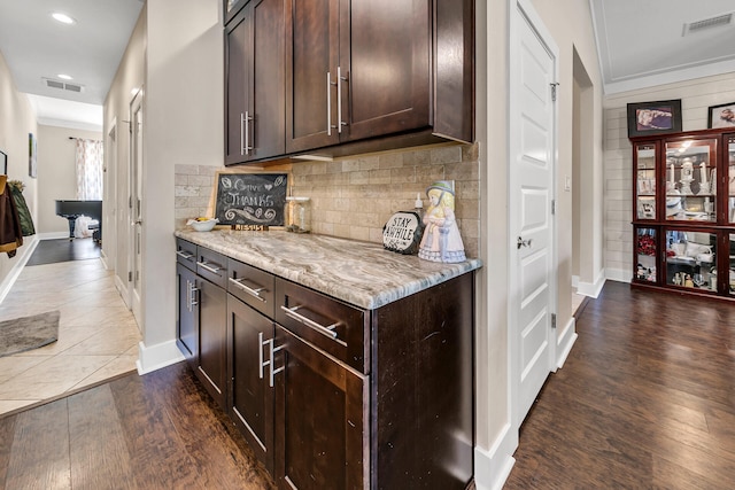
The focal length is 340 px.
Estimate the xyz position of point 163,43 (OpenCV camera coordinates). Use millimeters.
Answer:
(-1308, -1297, 2197)

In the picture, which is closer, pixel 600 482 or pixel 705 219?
pixel 600 482

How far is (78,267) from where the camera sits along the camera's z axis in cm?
517

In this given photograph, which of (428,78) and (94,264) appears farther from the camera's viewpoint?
(94,264)

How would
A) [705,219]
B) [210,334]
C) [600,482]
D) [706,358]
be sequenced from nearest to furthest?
[600,482] < [210,334] < [706,358] < [705,219]

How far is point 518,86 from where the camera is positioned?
4.90 ft

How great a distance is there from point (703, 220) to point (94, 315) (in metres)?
6.32

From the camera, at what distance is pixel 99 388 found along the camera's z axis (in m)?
2.00

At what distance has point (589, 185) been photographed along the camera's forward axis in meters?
3.87

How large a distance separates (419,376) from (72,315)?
3.65 meters

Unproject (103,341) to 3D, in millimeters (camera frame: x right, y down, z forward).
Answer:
(-2038, 746, 2646)

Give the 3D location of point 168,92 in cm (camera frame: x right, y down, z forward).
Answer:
(-130, -99, 223)

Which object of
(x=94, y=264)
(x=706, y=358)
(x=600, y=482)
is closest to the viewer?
(x=600, y=482)

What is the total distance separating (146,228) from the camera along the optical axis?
2.21 meters

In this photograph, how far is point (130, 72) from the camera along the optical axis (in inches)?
122

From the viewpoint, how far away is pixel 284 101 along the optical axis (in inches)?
70.6

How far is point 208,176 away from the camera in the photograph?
245 cm

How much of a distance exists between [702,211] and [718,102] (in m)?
1.28

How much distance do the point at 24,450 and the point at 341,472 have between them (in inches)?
61.7

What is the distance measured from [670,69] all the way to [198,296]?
5585 mm

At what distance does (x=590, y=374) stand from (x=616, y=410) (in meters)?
0.39

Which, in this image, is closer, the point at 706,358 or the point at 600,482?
the point at 600,482

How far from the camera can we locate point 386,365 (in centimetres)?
90
